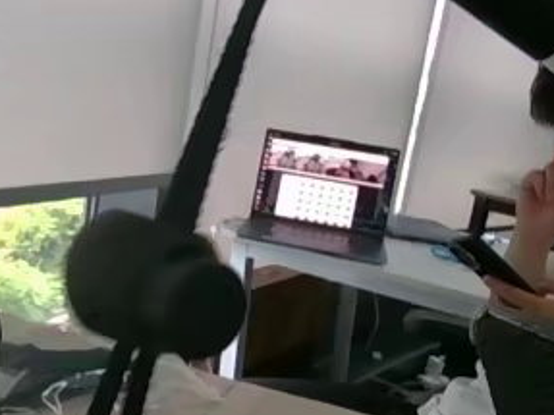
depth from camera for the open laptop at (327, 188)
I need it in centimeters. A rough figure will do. About 157 cm
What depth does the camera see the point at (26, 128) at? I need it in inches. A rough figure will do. About 40 in
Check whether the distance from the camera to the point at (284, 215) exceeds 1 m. Yes
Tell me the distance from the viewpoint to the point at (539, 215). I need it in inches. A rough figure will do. About 39 in
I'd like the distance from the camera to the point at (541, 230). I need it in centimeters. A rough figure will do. About 98 cm
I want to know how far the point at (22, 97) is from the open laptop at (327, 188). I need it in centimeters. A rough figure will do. About 72 cm
